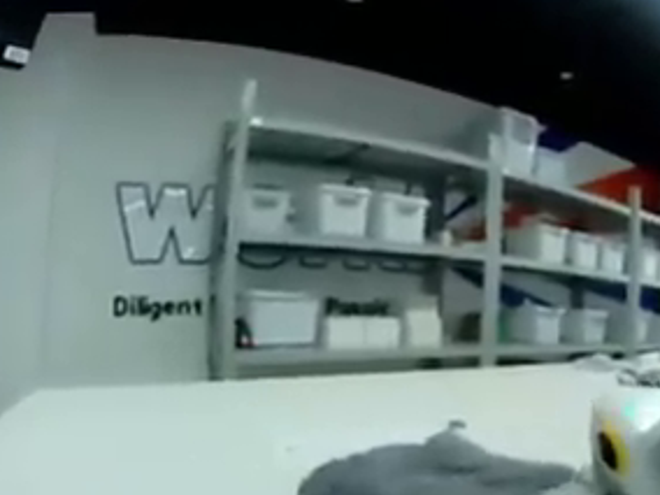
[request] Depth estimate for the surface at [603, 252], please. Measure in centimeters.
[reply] approximately 334.8 cm
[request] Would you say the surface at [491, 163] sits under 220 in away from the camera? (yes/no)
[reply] yes
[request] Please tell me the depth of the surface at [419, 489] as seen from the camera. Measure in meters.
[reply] approximately 0.323 m
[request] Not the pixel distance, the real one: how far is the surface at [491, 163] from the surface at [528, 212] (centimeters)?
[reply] approximately 128.1 cm
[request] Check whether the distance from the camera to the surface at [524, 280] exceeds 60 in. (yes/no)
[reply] yes
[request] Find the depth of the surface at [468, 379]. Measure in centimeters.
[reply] approximately 119.6 cm
